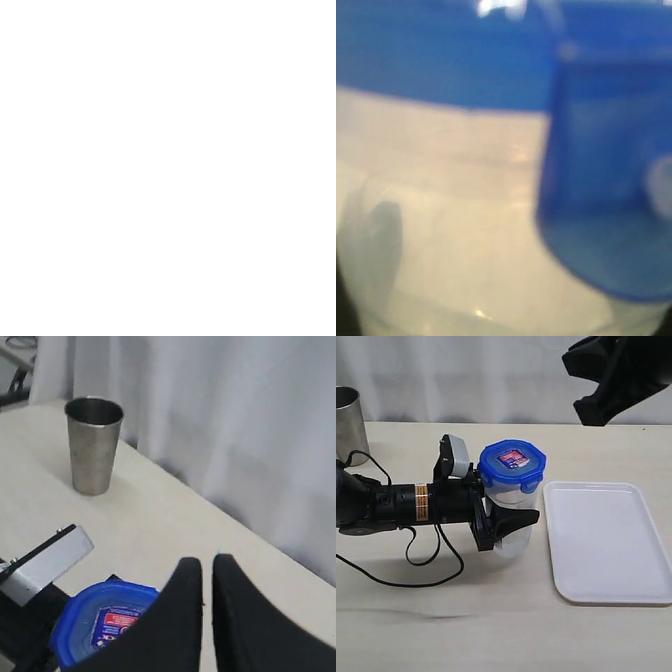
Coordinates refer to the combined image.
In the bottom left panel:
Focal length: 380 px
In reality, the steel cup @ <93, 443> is 76 mm wide.
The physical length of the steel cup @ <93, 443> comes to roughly 173 mm.
